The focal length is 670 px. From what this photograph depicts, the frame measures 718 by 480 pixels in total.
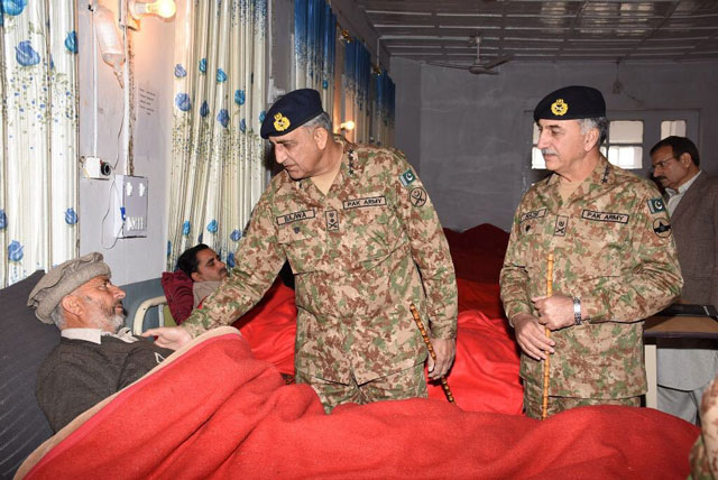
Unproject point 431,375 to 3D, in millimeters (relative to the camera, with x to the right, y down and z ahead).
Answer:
(261, 487, 2414)

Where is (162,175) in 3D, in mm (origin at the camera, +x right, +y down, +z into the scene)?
(-912, -299, 3102)

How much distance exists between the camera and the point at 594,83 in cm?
954

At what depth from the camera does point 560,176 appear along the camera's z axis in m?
2.41

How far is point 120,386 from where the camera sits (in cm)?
200

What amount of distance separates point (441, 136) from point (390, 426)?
831 cm

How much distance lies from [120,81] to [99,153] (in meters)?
0.34

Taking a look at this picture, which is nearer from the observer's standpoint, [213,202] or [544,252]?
[544,252]

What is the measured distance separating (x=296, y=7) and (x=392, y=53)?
16.3 ft

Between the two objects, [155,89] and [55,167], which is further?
[155,89]

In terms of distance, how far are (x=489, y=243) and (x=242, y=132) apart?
5.12m

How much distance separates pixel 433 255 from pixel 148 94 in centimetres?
148

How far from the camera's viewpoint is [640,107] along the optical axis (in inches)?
368

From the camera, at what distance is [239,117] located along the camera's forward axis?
3.65 m

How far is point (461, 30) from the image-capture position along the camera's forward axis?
7.76 metres

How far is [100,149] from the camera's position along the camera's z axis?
2535 mm

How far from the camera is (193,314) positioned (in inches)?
90.3

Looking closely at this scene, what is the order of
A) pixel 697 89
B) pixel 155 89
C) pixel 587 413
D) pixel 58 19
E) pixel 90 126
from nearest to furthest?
pixel 587 413 → pixel 58 19 → pixel 90 126 → pixel 155 89 → pixel 697 89

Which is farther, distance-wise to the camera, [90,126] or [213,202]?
[213,202]

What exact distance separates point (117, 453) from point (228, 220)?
7.37ft

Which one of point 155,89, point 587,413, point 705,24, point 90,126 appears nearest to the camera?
point 587,413

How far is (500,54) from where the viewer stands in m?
9.03

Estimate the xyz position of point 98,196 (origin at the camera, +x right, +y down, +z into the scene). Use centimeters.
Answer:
(-98, -16, 252)
